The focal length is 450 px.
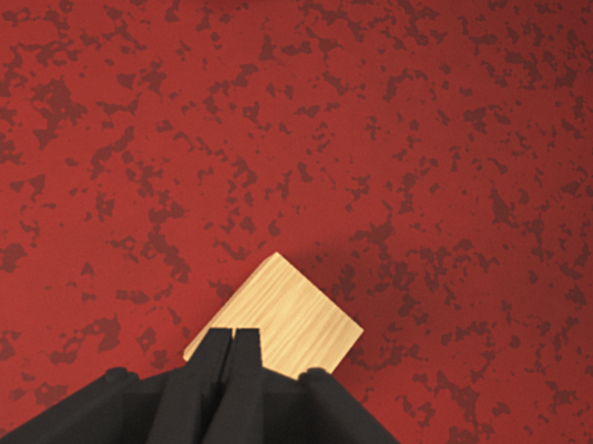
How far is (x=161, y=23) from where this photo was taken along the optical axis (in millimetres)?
222

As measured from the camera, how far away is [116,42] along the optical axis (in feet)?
0.71

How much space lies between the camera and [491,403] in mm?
224

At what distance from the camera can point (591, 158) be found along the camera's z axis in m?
0.27

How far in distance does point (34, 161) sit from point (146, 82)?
2.42 inches

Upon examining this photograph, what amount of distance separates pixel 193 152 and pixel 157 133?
0.72 inches

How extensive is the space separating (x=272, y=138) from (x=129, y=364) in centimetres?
12.2

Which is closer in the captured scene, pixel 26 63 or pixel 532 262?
pixel 26 63

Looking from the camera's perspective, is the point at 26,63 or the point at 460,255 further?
the point at 460,255

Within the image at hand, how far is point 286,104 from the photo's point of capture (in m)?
0.23

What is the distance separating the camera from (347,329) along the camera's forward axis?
0.18 metres

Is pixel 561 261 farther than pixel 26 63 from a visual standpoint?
Yes

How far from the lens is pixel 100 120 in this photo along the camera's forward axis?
207 mm

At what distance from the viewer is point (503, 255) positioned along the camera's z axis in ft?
0.79

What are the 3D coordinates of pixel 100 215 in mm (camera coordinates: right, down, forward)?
(-87, -3, 199)

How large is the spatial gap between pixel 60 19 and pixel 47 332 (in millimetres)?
143

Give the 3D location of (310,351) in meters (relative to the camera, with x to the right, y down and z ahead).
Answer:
(0.006, 0.051, 0.176)

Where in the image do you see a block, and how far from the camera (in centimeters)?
(287, 320), 17.6 centimeters
